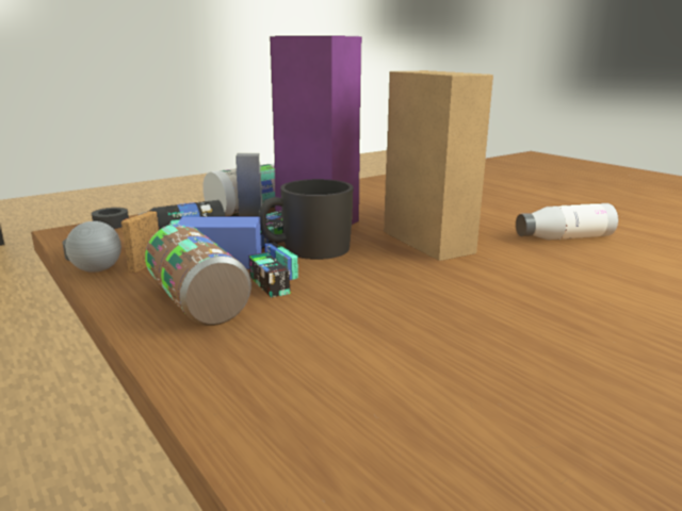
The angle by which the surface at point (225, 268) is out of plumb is 0 deg.
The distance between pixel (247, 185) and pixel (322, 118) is 142mm.
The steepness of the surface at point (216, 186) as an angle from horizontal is 89 deg.
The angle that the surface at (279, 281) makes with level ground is 90 deg.
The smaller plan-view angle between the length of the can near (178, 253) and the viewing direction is 33 deg.
